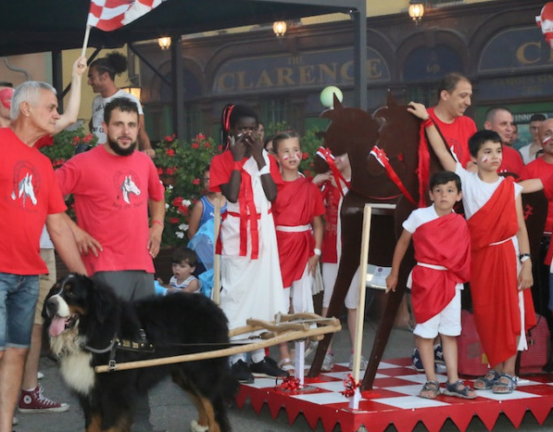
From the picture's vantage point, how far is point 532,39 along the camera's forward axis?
18.4m

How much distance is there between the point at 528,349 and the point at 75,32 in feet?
29.3

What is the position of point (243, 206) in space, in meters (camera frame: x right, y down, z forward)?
(-0.22, -0.07, 7.37)

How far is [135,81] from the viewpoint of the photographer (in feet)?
74.1

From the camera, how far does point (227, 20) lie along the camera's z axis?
524 inches

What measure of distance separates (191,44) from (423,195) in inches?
678

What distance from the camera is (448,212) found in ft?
20.9

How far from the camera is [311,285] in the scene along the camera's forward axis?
806 centimetres

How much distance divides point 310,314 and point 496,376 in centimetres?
124

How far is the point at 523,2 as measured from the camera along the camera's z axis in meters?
18.5

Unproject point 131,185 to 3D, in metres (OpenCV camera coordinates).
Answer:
(-0.83, -0.17, 6.23)

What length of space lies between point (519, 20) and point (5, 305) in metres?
14.7

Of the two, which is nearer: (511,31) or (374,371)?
(374,371)

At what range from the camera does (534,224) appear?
7.30 m

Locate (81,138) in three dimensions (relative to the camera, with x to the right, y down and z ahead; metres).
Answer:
(-1.81, -0.72, 10.17)

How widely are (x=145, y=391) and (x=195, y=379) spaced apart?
0.96 ft

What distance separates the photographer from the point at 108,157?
625cm

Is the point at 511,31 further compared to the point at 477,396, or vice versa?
the point at 511,31

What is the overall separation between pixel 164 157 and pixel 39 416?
4023mm

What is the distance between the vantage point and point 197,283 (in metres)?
8.76
